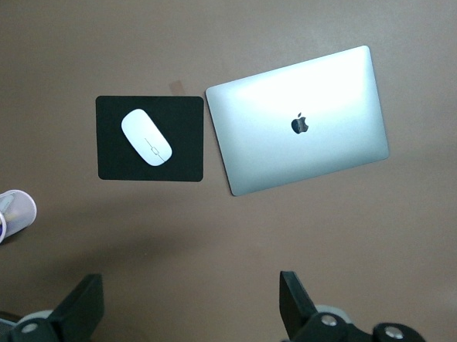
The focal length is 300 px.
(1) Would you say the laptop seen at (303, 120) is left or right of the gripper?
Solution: Right, no doubt.
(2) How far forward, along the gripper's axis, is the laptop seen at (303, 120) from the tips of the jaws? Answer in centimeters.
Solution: The laptop seen at (303, 120) is 39.8 centimeters ahead.
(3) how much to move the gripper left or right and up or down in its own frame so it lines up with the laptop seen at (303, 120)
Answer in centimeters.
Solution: It's 17.8 centimeters right and 11.2 centimeters up.
